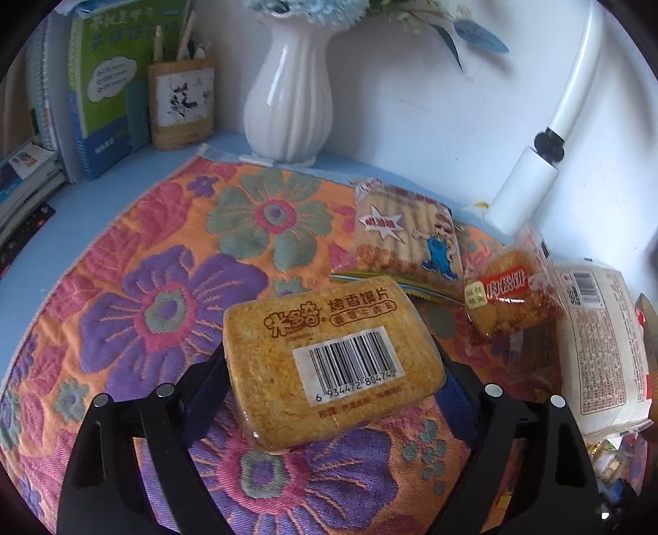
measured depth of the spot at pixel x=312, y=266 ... 16 centimetres.
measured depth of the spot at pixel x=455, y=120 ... 23 centimetres.
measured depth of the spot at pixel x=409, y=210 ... 16 centimetres.
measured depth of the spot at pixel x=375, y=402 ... 8 centimetres.
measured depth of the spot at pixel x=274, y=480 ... 8 centimetres.
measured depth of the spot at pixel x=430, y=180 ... 29 centimetres.
